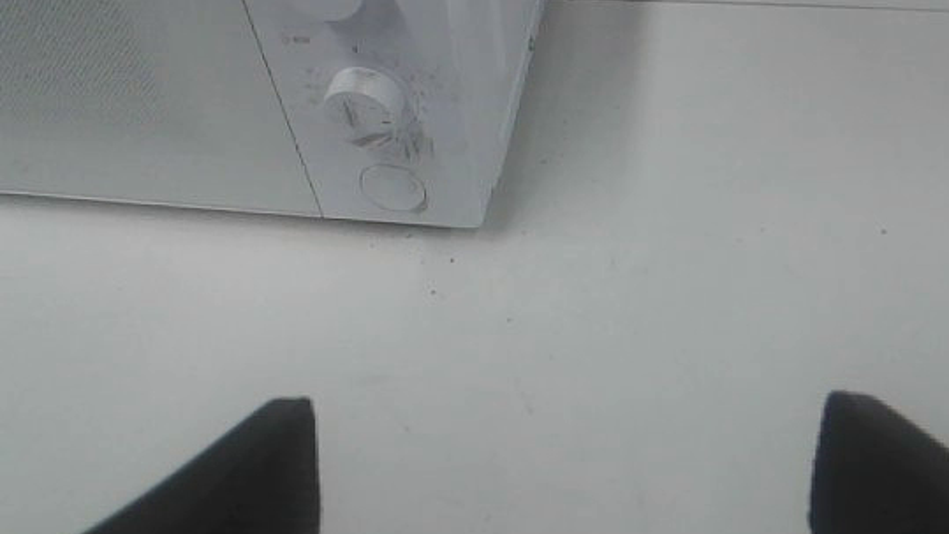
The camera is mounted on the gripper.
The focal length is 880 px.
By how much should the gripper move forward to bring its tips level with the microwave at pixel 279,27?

About 30.1 cm.

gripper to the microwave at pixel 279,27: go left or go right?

Left.

